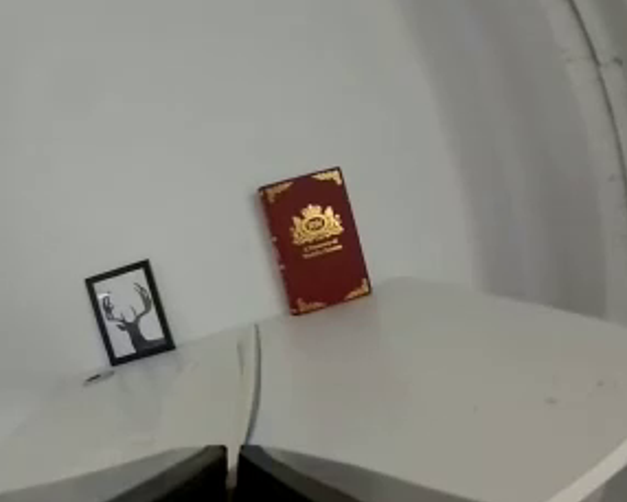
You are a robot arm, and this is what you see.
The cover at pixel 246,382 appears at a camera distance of 0.395 metres.
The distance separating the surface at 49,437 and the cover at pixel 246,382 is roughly 0.286 metres.
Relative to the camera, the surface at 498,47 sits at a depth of 0.835 metres.
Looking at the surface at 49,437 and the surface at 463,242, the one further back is the surface at 463,242.
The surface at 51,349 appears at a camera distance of 0.565 metres.
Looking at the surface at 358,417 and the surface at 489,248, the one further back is the surface at 489,248.
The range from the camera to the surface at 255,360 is 0.468 metres.
